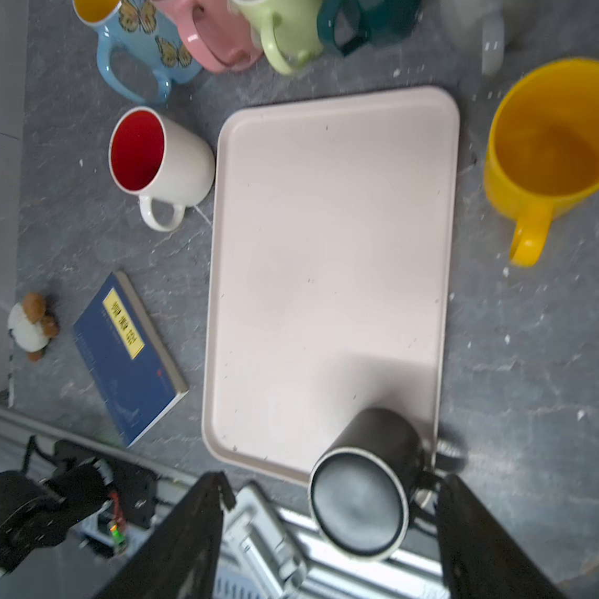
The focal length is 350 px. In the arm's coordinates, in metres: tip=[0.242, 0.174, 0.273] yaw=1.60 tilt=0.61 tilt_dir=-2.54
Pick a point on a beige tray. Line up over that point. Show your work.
Beige tray: at (336, 173)
Where the gripper would land: (431, 357)
Error right in the picture ~ -0.097 m
Error up in the picture ~ 0.178 m
Picture right, in the arm's axes = (cos(yaw), sin(yaw)) = (cos(1.60), sin(1.60)) = (-0.029, 1.000)
Picture up, in the arm's axes = (-sin(yaw), cos(yaw)) = (-1.000, -0.029)
Move = error right * picture right + error up * picture up = -0.097 * (-0.029, 1.000) + 0.178 * (-1.000, -0.029) = (-0.175, -0.102) m
New position = tip + move = (0.242, 0.174) + (-0.175, -0.102) = (0.067, 0.072) m
Distance to move = sqrt((-0.175)**2 + (-0.102)**2) = 0.203 m
Lined up to begin with (within 0.02 m)? 0.203 >= 0.02, so no
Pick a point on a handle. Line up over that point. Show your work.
Handle: at (535, 221)
Where the gripper would land: (431, 357)
Error right in the picture ~ 0.077 m
Error up in the picture ~ 0.101 m
Picture right, in the arm's axes = (cos(yaw), sin(yaw)) = (cos(1.60), sin(1.60)) = (-0.029, 1.000)
Picture up, in the arm's axes = (-sin(yaw), cos(yaw)) = (-1.000, -0.029)
Move = error right * picture right + error up * picture up = 0.077 * (-0.029, 1.000) + 0.101 * (-1.000, -0.029) = (-0.103, 0.074) m
New position = tip + move = (0.242, 0.174) + (-0.103, 0.074) = (0.139, 0.248) m
Distance to move = sqrt((-0.103)**2 + 0.074**2) = 0.127 m
Lined up to begin with (within 0.02 m)? 0.127 >= 0.02, so no
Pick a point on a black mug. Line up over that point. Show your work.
Black mug: at (368, 476)
Where the gripper would land: (431, 357)
Error right in the picture ~ -0.036 m
Error up in the picture ~ -0.072 m
Picture right, in the arm's axes = (cos(yaw), sin(yaw)) = (cos(1.60), sin(1.60)) = (-0.029, 1.000)
Picture up, in the arm's axes = (-sin(yaw), cos(yaw)) = (-1.000, -0.029)
Move = error right * picture right + error up * picture up = -0.036 * (-0.029, 1.000) + (-0.072) * (-1.000, -0.029) = (0.073, -0.034) m
New position = tip + move = (0.242, 0.174) + (0.073, -0.034) = (0.315, 0.140) m
Distance to move = sqrt(0.073**2 + (-0.034)**2) = 0.081 m
Lined up to begin with (within 0.02 m)? 0.081 >= 0.02, so no
